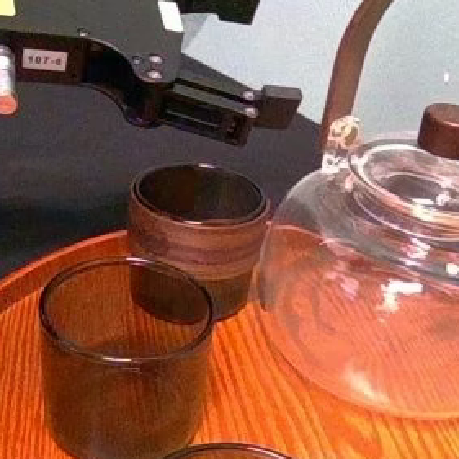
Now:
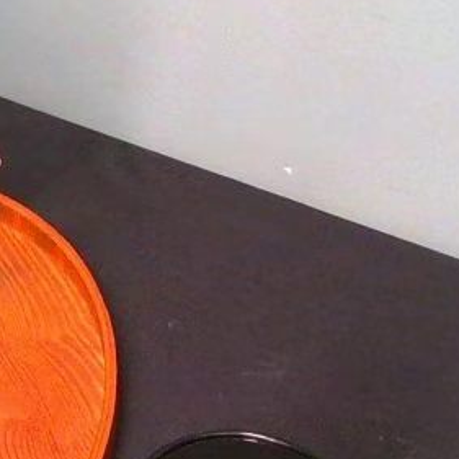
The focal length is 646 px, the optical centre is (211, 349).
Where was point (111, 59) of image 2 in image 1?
out of view
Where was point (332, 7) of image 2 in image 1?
out of view
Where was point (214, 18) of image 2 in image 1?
out of view
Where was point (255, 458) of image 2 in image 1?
out of view
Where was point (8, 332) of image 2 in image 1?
out of view
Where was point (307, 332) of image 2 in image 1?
out of view
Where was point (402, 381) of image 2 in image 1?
out of view
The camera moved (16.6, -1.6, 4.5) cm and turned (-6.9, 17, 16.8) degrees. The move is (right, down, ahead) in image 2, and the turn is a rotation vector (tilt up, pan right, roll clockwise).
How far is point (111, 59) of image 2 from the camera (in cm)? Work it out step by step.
Same point in image 1: out of view, so can't triangulate
Depth by eye ≈ 41.3 cm
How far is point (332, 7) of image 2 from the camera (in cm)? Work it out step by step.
Same point in image 1: out of view, so can't triangulate
Depth by eye ≈ 32.7 cm
